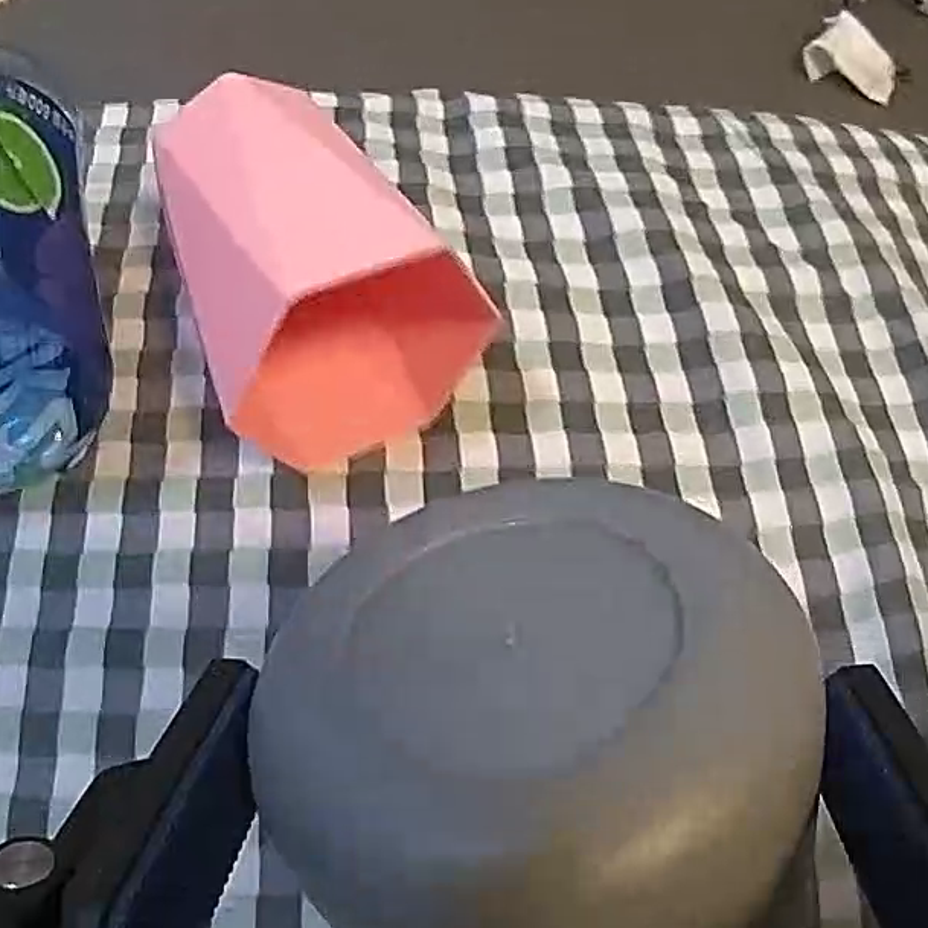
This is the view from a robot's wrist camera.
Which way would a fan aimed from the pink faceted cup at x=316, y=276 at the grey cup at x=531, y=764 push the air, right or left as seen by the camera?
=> right
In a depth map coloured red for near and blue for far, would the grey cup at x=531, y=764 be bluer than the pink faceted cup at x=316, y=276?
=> no
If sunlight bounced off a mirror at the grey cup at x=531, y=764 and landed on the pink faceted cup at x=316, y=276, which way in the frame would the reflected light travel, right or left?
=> left
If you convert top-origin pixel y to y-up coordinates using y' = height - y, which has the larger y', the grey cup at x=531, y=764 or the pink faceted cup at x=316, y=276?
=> the pink faceted cup
